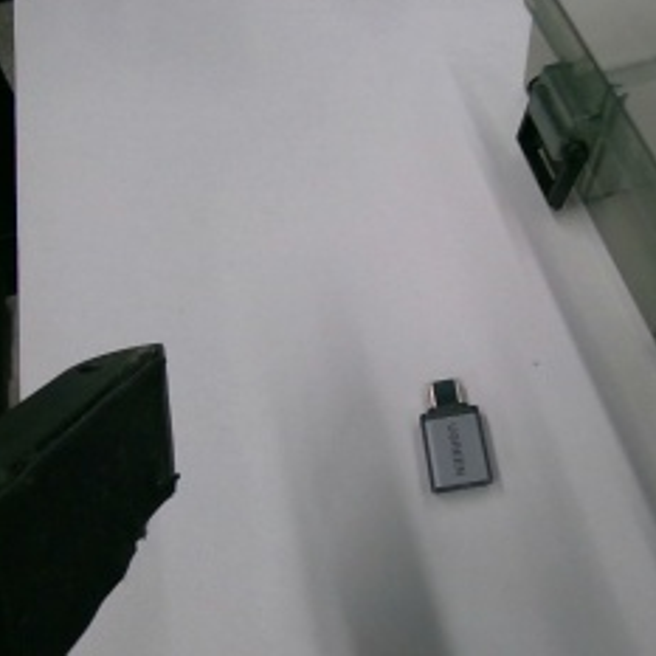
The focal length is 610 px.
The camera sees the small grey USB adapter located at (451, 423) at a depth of 14.5 cm.
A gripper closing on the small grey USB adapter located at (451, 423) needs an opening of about 1.4 cm.
